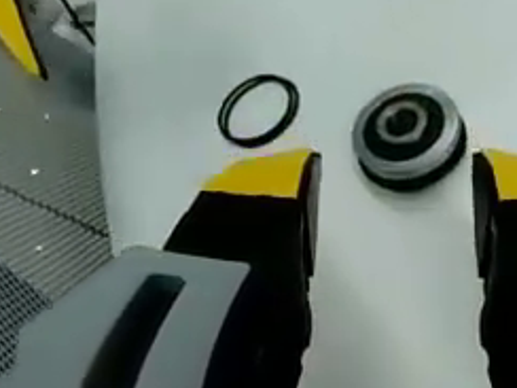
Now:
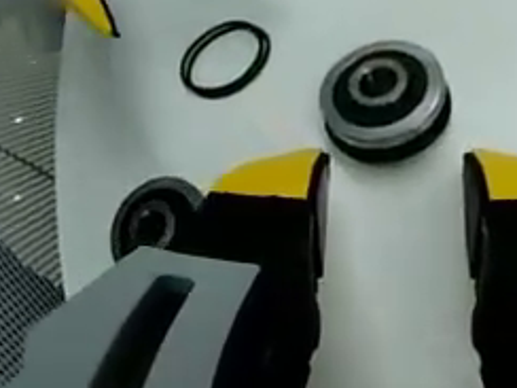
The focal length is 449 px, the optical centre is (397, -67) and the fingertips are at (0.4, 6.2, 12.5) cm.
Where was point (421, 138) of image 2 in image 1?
[442, 168]
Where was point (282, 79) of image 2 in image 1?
[313, 125]
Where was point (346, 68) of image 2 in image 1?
[372, 112]
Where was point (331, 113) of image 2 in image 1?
[363, 152]
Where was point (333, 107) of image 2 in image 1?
[365, 146]
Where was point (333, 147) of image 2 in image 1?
[365, 181]
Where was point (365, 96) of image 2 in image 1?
[391, 135]
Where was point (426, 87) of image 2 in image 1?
[444, 123]
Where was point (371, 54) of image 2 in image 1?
[394, 97]
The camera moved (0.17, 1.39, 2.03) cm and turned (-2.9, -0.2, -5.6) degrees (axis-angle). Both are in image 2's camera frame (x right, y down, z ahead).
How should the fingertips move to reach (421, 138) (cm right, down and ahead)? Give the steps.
Match in image 1: (442, 168)
Lens distortion: too large to triangulate
Estimated depth ≈ 12.8 cm
Right of the camera ≈ 0.7 cm
Down from the camera ≈ 6.3 cm
Offset = (right, down, depth) - fingertips = (0.7, 6.3, 12.8) - (0.4, 6.2, 12.5) = (0.3, 0.1, 0.3) cm
Would the fingertips close on that exact spot? yes
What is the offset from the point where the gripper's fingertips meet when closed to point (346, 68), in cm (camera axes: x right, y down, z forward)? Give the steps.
Match in image 1: (372, 112)
Lens distortion: too large to triangulate
Estimated depth ≈ 14.9 cm
Right of the camera = (x - centre x) · depth / focal length = (346 - 397) · 14.9 / 449 = -1.7 cm
Down from the camera = (y - centre y) · depth / focal length = (68 - (-67)) · 14.9 / 449 = 4.5 cm
Offset = (right, down, depth) - fingertips = (-1.7, 4.5, 14.9) - (0.4, 6.2, 12.5) = (-2.1, -1.7, 2.4) cm
Would the fingertips close on that exact spot? no
